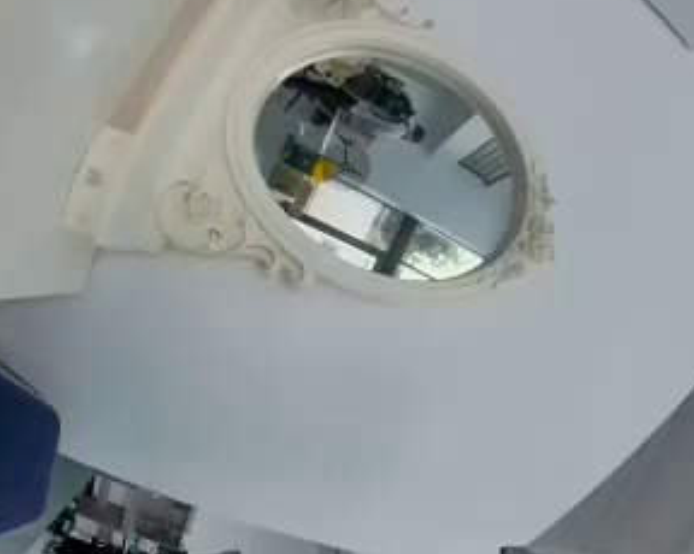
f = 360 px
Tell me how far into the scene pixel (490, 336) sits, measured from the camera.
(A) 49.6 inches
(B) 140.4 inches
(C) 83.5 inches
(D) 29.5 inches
D
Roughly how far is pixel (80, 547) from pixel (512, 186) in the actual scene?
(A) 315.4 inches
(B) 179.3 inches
B
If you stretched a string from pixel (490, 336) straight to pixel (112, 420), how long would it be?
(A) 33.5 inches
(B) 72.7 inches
A
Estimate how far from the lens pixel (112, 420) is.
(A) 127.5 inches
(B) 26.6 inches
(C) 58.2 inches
B
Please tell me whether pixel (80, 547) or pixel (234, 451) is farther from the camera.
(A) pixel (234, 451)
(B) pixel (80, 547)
B
